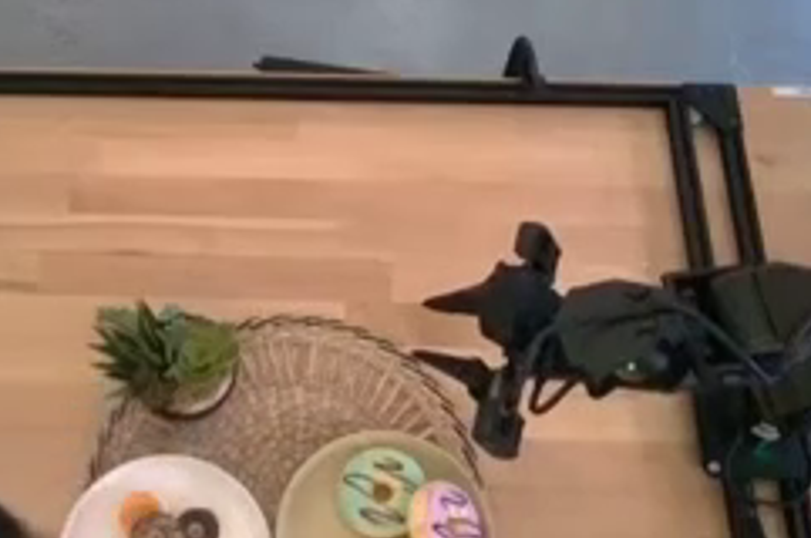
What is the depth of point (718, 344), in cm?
73.8
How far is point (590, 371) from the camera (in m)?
0.784
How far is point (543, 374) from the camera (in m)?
0.811
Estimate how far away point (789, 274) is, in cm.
73.1
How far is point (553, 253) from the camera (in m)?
0.849
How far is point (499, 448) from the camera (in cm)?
79.1
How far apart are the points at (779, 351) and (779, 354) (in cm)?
0.8
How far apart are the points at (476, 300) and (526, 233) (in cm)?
6.8
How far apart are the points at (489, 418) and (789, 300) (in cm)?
21.9
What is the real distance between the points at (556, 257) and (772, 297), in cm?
17.2
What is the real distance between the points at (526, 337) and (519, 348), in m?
0.009
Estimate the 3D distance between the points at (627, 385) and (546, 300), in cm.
8.4
